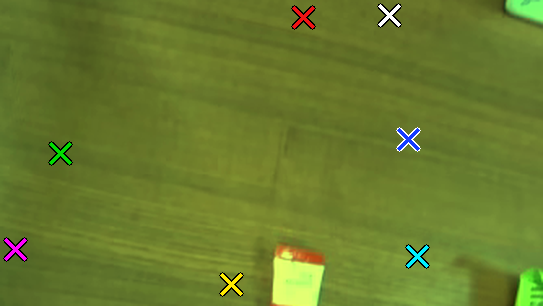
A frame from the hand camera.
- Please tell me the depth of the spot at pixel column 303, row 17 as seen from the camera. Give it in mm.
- 344 millimetres
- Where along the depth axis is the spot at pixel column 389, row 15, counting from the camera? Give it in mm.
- 364 millimetres
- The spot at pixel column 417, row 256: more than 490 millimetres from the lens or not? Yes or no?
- no
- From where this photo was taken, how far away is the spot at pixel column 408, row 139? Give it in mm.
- 350 millimetres
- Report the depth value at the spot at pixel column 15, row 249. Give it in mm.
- 263 millimetres
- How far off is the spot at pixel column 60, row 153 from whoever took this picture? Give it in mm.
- 281 millimetres
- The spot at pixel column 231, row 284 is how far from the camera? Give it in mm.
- 295 millimetres
